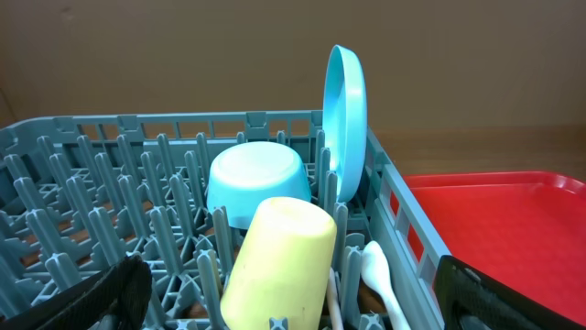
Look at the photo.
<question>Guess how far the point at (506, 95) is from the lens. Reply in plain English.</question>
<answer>The point at (506, 95) appears at a camera distance of 59.1cm.</answer>
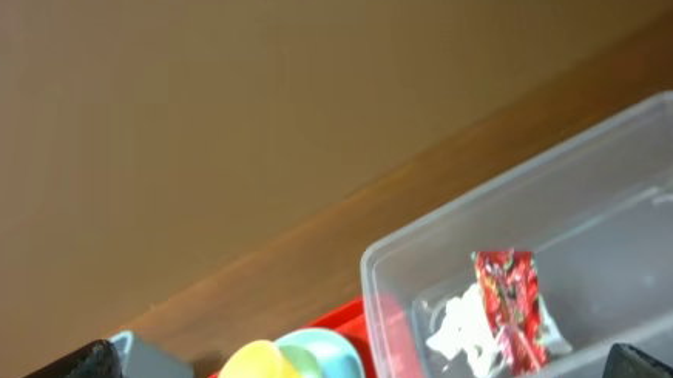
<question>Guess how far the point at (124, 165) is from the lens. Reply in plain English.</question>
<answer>The point at (124, 165) appears at a camera distance of 66.8cm.</answer>
